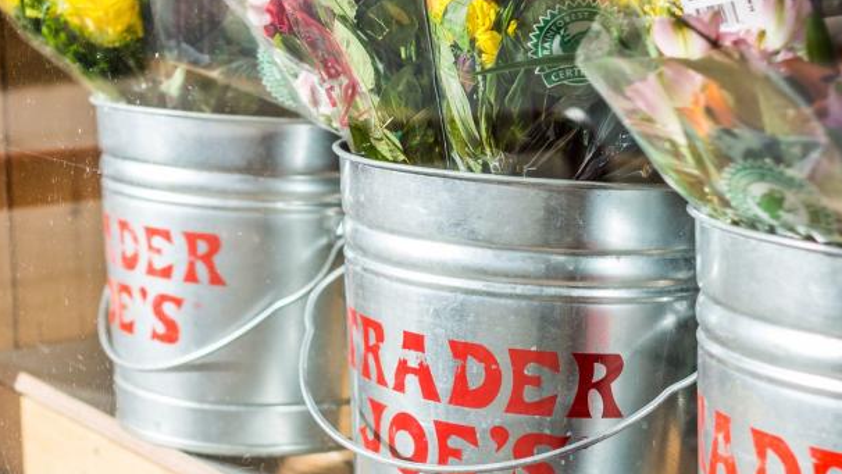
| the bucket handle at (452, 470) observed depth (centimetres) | 154.2 |
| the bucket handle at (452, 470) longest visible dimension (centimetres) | 25.5 |
